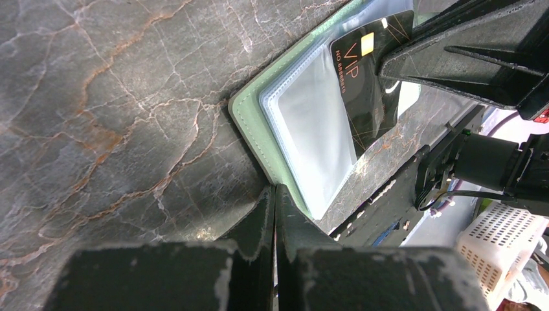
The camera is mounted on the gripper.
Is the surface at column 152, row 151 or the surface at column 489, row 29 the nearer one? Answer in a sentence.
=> Checking the surface at column 152, row 151 against the surface at column 489, row 29, the one with less depth is the surface at column 152, row 151.
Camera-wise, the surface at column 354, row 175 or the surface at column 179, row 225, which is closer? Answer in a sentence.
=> Looking at the surface at column 354, row 175 and the surface at column 179, row 225, the camera sits closer to the surface at column 179, row 225.
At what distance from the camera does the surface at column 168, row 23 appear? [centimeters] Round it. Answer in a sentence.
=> The depth of the surface at column 168, row 23 is 9 cm.
